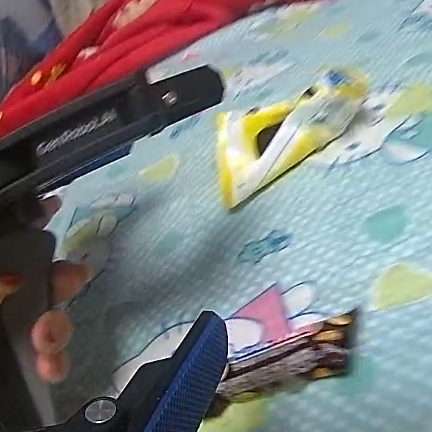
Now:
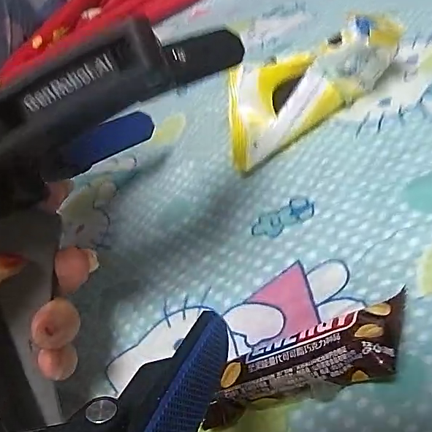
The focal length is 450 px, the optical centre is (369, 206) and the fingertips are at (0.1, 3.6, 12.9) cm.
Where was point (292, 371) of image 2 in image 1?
[268, 369]
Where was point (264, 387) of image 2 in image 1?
[245, 383]
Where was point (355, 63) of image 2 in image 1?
[327, 113]
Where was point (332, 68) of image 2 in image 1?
[307, 117]
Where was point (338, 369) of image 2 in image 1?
[305, 366]
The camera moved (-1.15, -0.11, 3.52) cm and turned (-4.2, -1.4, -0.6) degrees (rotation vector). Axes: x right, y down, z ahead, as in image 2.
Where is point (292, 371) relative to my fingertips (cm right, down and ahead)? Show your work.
In image 1: (268, 369)
Lens distortion: too large to triangulate
Depth by eye ~ 13.3 cm
Right of the camera ~ -2.4 cm
Down from the camera ~ 5.2 cm
From the fingertips = (right, down, depth) - fingertips = (-2.4, 5.2, 13.3) - (0.1, 3.6, 12.9) = (-2.5, 1.6, 0.4) cm
Is that point where the fingertips would close? maybe
